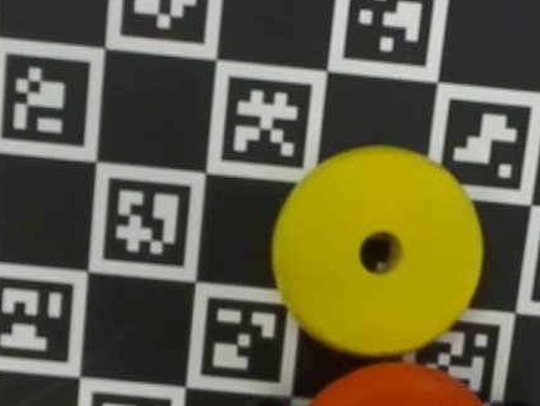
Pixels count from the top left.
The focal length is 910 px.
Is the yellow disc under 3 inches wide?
yes
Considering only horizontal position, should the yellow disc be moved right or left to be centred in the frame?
left
